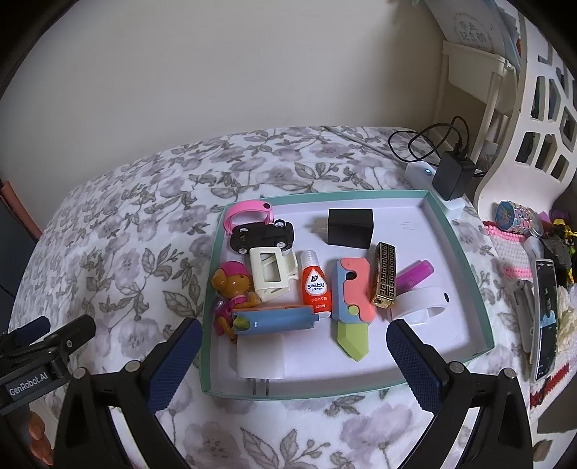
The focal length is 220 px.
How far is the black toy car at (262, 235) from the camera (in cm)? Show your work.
Real size ≈ 7.6 cm
Endpoints: (230, 239), (293, 233)
Apparent size = √((293 − 230)² + (239 − 233)²) = 63 px
Distance from the camera = focal length × real size ÷ apparent size = 220 × 7.6 ÷ 63 = 26.5 cm
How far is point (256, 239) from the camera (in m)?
0.252
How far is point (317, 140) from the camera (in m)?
0.421
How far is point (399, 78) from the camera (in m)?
0.375
